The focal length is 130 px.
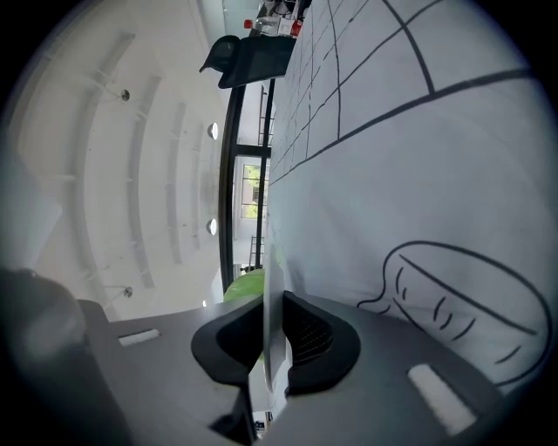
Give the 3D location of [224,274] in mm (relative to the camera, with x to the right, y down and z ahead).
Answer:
(-350, 315, 770)

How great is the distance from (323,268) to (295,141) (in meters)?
0.208

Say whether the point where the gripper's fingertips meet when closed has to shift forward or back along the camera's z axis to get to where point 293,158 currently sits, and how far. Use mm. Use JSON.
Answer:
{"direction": "forward", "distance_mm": 109}

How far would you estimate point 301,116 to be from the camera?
17.2 centimetres

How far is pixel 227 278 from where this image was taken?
775 mm

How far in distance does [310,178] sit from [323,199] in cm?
4.2

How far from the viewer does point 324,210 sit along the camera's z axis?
0.364ft

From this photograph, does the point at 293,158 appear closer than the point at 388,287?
No

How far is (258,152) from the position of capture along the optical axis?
26.92 inches

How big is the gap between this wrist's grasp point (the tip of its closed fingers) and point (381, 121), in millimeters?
136

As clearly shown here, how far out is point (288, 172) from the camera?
247mm

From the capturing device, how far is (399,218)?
4.5 cm

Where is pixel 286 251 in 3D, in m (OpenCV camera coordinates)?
(0.012, 0.047, 0.230)

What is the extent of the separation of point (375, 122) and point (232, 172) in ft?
2.417

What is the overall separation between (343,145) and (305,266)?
12.4 centimetres

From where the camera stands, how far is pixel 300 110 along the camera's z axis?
0.177 metres

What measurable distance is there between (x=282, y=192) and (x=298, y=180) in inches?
3.94

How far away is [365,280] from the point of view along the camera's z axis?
2.43 inches

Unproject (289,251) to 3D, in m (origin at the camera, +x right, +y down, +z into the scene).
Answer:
(0.015, 0.043, 0.214)

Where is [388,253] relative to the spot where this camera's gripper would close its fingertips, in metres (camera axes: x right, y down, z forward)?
(0.057, -0.040, -0.057)

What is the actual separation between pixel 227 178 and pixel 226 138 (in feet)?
0.738

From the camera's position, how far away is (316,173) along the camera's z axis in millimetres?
126

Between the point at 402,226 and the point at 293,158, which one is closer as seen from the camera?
the point at 402,226
